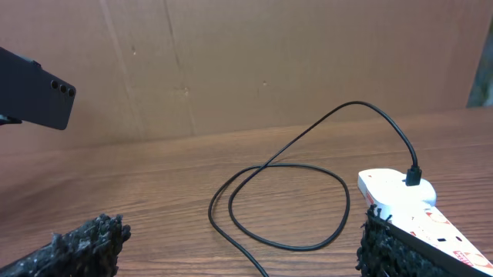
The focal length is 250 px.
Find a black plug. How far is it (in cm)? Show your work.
Pixel: (413, 177)
Edges: (411, 185), (416, 165)
Apparent span = √((416 − 411)² + (185 − 165)²) = 21 px
Actual span ≈ 2.4 cm
Depth = focal length × actual span ÷ apparent span = 250 × 2.4 ÷ 21 = 28.6 cm
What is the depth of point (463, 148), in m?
0.425
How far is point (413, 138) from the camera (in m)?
0.481
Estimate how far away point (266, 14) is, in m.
0.524
